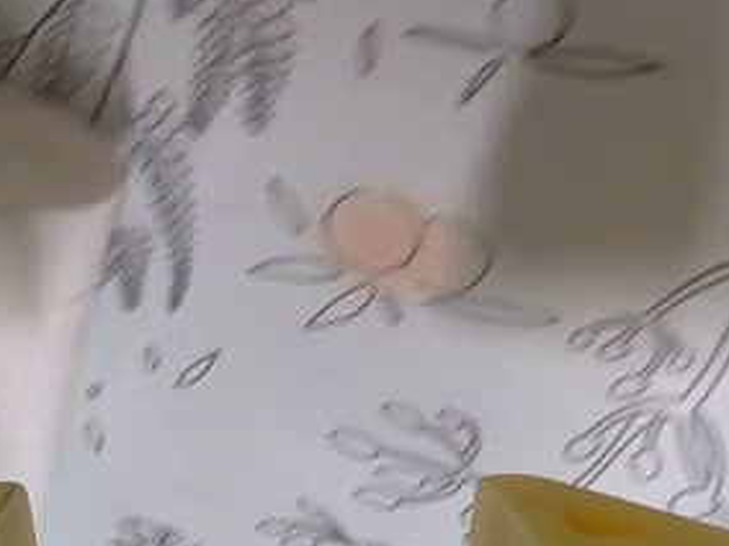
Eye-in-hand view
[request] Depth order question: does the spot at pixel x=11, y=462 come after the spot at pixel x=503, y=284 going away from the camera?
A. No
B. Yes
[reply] B. Yes
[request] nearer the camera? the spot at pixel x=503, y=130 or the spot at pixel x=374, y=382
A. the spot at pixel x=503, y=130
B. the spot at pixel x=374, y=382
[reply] A. the spot at pixel x=503, y=130
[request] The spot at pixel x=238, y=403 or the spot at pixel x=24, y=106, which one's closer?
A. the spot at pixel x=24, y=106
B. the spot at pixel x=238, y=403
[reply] A. the spot at pixel x=24, y=106
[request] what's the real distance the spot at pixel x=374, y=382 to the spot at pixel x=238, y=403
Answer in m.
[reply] 0.019 m.
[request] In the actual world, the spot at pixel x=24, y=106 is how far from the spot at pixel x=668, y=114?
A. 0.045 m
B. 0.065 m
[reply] B. 0.065 m
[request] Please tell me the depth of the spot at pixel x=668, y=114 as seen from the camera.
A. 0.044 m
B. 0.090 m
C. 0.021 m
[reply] B. 0.090 m
